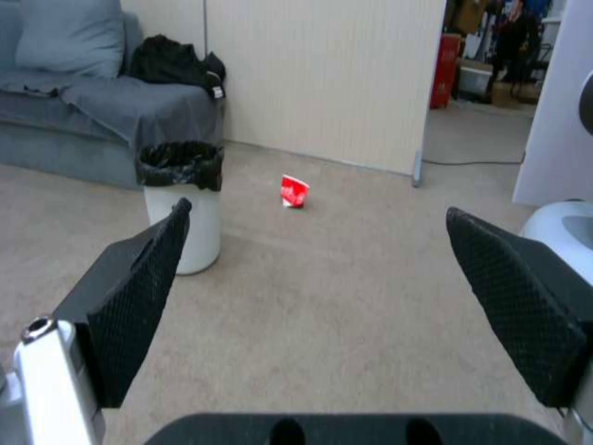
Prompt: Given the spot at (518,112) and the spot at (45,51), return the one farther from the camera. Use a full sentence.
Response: Of the spot at (518,112) and the spot at (45,51), the camera is farther from the spot at (518,112).

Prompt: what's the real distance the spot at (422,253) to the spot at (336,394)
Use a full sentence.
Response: The distance of the spot at (422,253) from the spot at (336,394) is about 0.6m.

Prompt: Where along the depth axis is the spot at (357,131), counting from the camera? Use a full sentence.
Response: Relative to the camera, the spot at (357,131) sits at a depth of 1.7m.

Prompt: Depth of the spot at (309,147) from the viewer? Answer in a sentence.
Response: The distance from the camera to the spot at (309,147) comes out to 1.8m.

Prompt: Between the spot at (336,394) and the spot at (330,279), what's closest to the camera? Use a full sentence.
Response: From the camera's viewpoint, the closer of the spot at (336,394) and the spot at (330,279) is the spot at (336,394).

